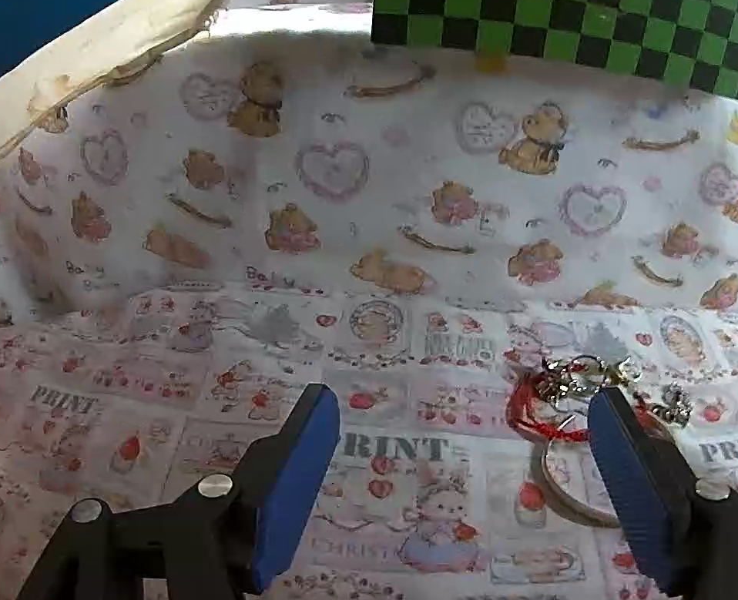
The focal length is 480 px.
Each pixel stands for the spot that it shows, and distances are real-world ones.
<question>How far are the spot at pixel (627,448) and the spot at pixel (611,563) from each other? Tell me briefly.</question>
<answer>Best guess: 3.8 in.</answer>
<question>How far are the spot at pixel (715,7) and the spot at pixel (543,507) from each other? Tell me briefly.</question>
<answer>Best guess: 8.4 in.</answer>
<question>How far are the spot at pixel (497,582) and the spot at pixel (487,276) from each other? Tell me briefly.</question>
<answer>Best guess: 6.3 in.</answer>
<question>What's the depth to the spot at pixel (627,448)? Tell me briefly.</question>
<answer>Looks like 3.3 in.</answer>
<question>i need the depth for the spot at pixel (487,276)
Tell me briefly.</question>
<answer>Somewhere near 9.9 in.</answer>
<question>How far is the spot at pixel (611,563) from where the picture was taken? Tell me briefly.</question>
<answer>Depth: 5.5 in.</answer>
